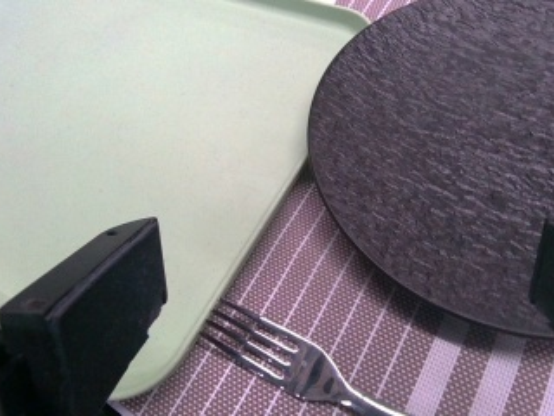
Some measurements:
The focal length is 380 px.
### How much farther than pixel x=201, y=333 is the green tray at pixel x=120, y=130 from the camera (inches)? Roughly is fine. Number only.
3

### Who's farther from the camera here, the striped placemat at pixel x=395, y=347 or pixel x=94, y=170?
pixel x=94, y=170

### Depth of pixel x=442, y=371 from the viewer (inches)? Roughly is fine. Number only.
6

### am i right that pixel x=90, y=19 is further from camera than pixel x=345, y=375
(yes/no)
Yes

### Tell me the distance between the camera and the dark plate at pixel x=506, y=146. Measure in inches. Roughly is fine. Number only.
7

